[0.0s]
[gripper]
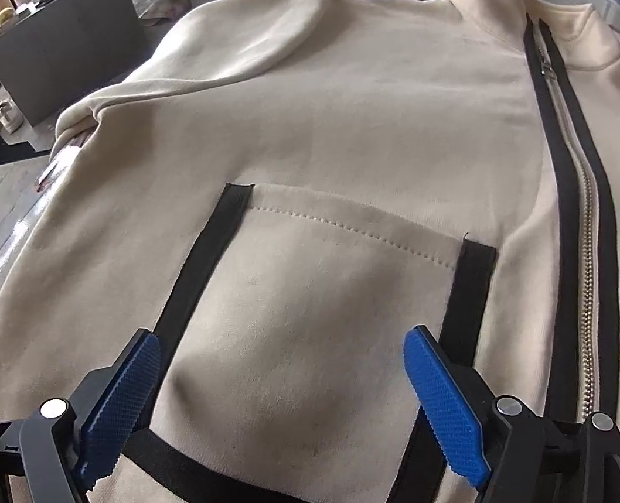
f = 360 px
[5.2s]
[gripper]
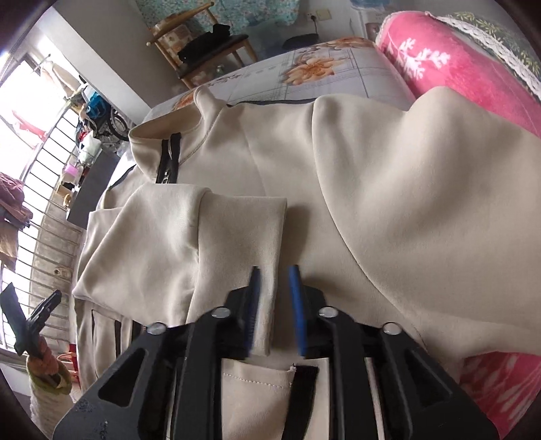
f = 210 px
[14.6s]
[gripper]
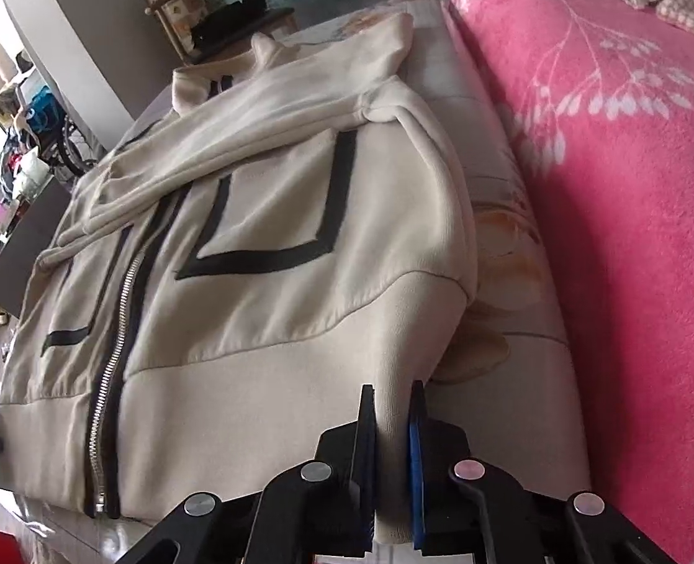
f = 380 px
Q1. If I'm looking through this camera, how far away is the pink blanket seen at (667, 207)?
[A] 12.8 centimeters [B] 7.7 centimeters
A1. A

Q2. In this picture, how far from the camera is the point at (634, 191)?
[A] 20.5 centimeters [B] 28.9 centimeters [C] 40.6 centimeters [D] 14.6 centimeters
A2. D

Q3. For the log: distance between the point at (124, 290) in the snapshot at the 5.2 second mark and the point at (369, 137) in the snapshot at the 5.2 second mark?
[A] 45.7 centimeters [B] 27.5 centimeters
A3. B

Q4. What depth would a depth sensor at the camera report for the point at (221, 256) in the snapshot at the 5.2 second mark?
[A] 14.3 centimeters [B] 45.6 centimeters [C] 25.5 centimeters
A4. A

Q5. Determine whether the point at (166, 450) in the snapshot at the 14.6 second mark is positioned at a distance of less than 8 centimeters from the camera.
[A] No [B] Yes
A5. A

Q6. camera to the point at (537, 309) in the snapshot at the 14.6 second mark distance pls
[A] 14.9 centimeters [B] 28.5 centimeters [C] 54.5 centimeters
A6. A

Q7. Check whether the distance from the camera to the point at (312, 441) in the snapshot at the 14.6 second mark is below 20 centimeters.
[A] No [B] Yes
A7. B

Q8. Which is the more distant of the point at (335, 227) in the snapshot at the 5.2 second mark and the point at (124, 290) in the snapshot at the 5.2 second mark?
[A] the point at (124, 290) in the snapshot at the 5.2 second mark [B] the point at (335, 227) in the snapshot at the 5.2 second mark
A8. A

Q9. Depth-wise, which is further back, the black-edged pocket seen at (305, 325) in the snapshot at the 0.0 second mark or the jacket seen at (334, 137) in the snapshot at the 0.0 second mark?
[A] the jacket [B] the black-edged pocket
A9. A

